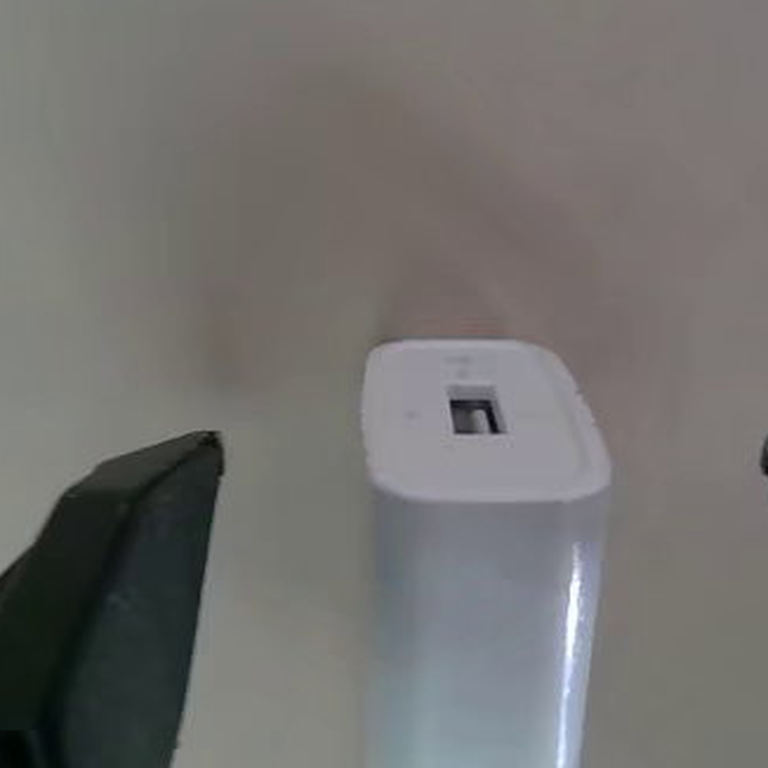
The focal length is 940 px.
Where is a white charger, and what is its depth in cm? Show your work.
Position in the image: (488, 467)
Edges: (378, 606), (594, 606)
Apparent size = 594 − 378 = 216 px
True size ≈ 2.3 cm
Distance = focal length × true size / apparent size = 940 × 2.3 / 216 = 10.0 cm
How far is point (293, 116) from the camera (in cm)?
10.7
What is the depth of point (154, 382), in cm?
12.0
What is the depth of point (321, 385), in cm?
12.1
